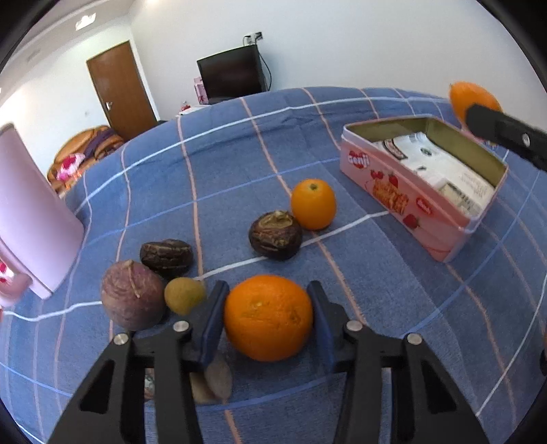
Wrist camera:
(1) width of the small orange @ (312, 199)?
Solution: 32 mm
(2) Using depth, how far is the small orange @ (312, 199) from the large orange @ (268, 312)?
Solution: 82 mm
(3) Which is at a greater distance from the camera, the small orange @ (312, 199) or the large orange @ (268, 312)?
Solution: the small orange
